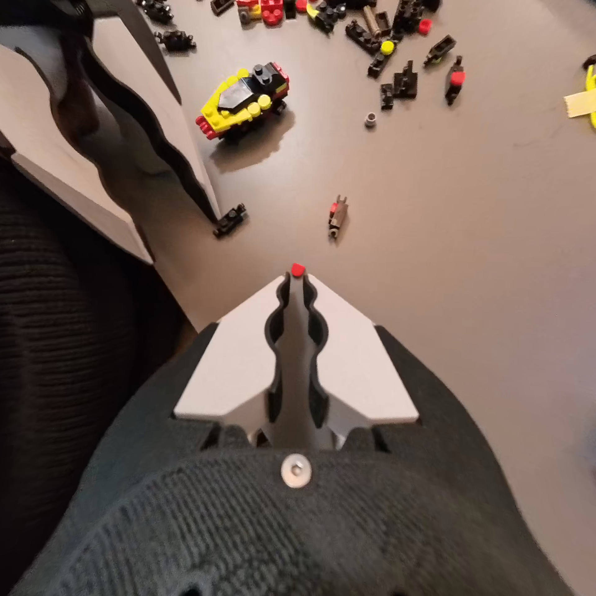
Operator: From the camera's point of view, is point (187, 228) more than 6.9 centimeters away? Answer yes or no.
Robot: yes
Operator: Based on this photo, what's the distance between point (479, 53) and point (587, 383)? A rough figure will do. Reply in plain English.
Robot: Measured in 3D, the distance from point (479, 53) to point (587, 383) is 22 centimeters.
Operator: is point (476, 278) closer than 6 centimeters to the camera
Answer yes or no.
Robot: no
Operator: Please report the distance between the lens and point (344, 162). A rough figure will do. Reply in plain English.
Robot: Relative to the camera, point (344, 162) sits at a depth of 17 centimeters.
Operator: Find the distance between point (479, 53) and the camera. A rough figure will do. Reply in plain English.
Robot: The estimated depth of point (479, 53) from the camera is 17 centimeters.
